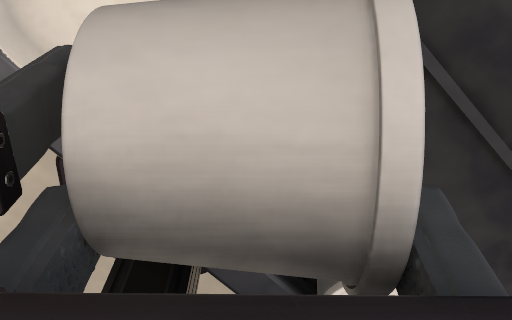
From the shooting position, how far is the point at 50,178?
1.40m

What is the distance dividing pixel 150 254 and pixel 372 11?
81mm

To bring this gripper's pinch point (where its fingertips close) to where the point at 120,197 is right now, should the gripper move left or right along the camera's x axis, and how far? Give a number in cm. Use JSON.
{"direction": "left", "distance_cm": 2.8}

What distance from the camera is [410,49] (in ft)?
0.32

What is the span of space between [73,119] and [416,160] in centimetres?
7.6

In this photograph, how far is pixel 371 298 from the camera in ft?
0.25

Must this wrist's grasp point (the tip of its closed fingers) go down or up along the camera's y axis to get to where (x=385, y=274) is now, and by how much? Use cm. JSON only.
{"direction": "down", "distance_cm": 2.3}

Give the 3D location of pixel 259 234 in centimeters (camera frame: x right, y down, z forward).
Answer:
(0.1, 1.8, 11.2)

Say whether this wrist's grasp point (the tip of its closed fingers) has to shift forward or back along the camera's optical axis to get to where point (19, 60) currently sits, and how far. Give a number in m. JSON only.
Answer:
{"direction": "forward", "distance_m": 0.193}

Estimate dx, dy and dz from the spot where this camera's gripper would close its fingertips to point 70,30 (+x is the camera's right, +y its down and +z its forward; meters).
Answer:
(-0.146, -0.107, 0.219)

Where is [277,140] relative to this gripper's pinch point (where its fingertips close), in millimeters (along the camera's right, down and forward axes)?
(8, -7, -61)

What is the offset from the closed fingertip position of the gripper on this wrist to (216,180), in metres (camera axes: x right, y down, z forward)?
(-0.005, 0.001, -0.058)

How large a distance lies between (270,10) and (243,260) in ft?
0.20

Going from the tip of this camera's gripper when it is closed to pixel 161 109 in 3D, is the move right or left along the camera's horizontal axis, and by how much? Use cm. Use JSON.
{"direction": "left", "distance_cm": 1.8}

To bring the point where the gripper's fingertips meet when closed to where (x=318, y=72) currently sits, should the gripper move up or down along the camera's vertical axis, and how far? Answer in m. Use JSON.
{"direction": "up", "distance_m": 0.022}

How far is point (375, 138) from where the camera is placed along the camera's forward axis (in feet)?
0.33

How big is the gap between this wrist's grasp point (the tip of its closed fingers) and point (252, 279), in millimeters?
323

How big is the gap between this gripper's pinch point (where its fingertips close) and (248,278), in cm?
32.2

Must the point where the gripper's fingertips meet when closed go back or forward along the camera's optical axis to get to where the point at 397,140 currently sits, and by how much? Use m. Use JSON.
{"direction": "back", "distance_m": 0.068}

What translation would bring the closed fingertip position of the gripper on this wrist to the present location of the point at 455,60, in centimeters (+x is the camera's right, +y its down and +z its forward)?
(17.0, -8.7, 23.5)
